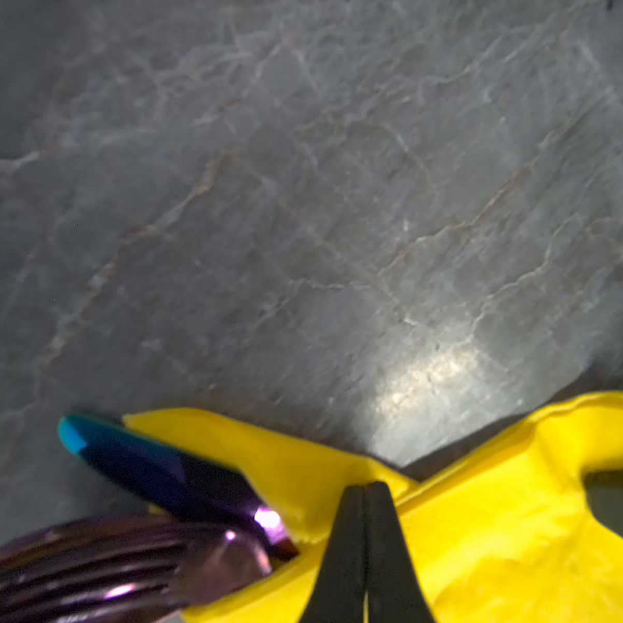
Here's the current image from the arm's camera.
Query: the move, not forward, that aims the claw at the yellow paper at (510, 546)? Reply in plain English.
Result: Slide 4.9 cm right and 2.7 cm down.
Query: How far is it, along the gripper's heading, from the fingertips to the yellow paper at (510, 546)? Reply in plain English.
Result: It's 0.6 cm.
